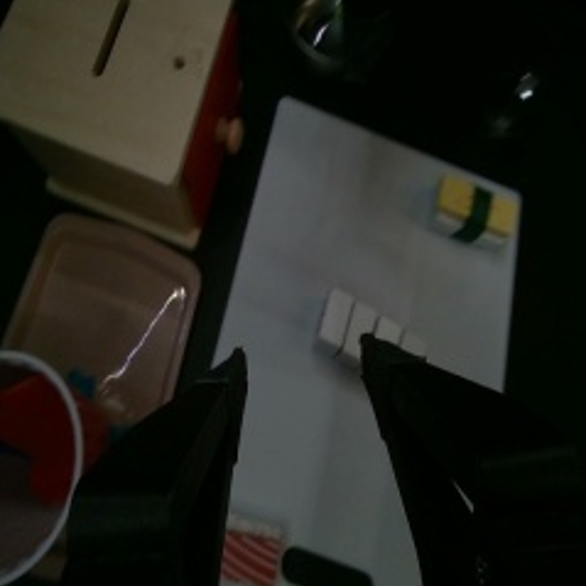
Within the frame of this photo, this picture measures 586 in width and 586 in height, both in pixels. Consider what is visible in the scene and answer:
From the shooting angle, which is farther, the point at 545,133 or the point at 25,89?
the point at 545,133

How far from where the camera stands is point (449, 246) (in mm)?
379

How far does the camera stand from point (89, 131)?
0.272m

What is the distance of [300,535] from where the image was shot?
12.54 inches

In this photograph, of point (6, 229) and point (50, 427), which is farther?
point (6, 229)

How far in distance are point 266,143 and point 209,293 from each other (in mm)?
127

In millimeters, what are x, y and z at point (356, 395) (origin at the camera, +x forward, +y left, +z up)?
(345, -57, -70)

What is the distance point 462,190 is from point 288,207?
164 millimetres

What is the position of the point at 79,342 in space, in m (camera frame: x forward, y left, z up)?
(0.336, 0.186, -0.032)

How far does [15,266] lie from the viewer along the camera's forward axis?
1.127ft

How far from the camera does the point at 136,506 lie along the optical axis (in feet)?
0.229

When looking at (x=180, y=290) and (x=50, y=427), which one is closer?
(x=50, y=427)

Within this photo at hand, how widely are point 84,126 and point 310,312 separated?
0.210 metres

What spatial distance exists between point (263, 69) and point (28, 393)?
1.005 feet

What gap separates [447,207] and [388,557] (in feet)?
0.782

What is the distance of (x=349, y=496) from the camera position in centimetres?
32.8

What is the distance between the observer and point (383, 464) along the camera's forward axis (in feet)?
1.101

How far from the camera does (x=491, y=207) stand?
1.153 ft

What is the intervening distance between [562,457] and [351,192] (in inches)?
12.79

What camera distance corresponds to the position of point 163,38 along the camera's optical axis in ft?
0.975

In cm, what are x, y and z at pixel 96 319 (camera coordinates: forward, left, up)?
(34.0, 17.4, -1.8)
